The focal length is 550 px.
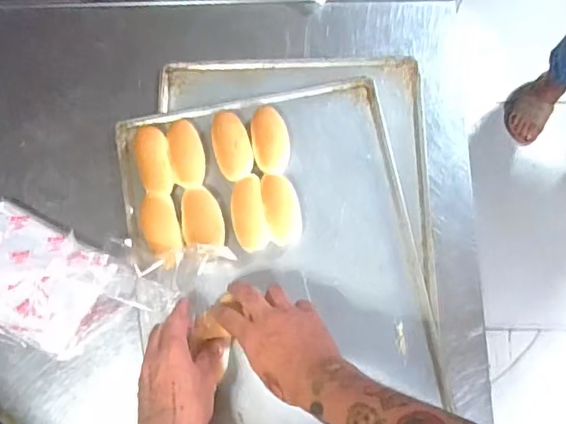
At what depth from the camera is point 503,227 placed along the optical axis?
1373mm

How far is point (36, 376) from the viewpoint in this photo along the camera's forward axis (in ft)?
2.081

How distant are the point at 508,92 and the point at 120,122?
1.053 m

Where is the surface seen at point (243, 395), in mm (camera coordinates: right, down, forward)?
(-43, 203, 617)

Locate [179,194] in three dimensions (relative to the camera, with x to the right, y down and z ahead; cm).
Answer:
(-12.2, -2.1, 65.1)

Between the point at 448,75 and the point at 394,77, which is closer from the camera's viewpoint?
the point at 394,77

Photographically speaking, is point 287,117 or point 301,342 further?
point 287,117

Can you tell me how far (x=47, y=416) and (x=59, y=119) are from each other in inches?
13.86

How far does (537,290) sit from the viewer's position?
1.329 metres

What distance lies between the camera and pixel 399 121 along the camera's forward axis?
677mm

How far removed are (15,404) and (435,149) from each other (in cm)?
57.2

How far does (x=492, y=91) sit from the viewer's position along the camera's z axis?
140.2cm

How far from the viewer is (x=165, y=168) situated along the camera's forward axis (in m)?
0.653

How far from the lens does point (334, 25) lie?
70.7cm

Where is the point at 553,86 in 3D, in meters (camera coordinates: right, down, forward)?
(0.638, -0.295, 1.308)

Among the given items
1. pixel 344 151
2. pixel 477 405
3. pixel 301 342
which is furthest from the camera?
pixel 344 151

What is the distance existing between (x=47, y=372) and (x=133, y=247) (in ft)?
0.564

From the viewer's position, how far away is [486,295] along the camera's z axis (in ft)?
4.409

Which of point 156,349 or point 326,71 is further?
point 326,71

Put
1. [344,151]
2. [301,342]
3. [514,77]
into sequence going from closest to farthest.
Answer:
[301,342] < [344,151] < [514,77]

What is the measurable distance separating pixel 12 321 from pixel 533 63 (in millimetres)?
1306

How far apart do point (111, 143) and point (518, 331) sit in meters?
1.054

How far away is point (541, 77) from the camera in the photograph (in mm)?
1364
